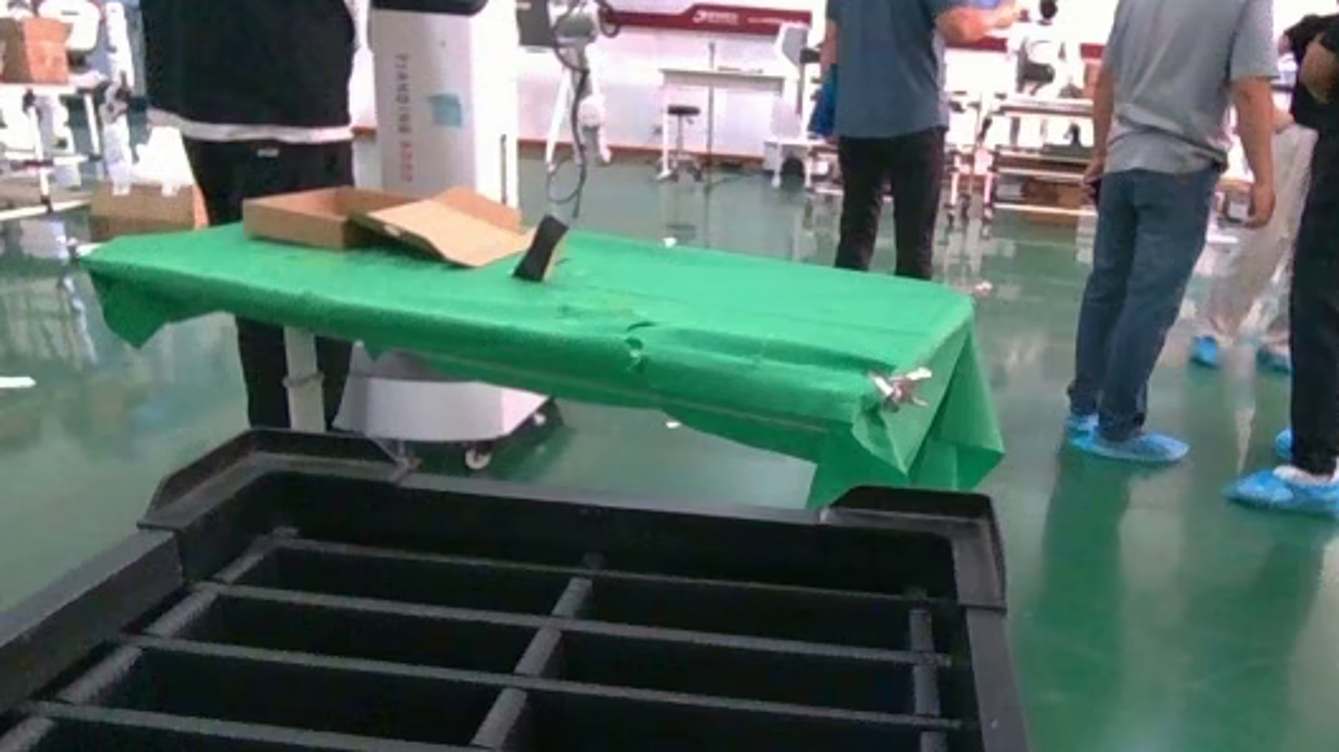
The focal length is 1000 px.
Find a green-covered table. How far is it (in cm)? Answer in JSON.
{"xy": [583, 325], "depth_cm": 120.5}
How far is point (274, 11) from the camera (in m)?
1.770
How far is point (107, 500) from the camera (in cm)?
221.0
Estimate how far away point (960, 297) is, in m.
1.482
